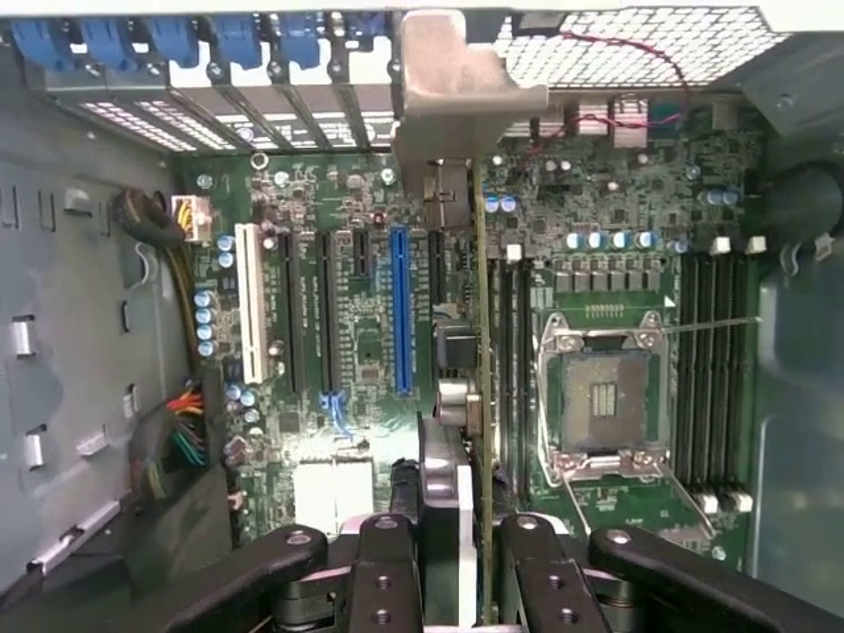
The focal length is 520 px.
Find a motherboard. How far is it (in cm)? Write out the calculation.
Location: (623, 249)
Edge pixels: (199, 332), (754, 339)
Span in the image = sqrt((754 - 199)^2 + (339 - 332)^2) = 555 px
Real span ≈ 31.6 cm
Depth = focal length * real span / span in the image = 520 * 31.6 / 555 = 29.6 cm
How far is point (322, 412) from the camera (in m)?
0.298
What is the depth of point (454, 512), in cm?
11.3
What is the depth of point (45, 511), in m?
0.179
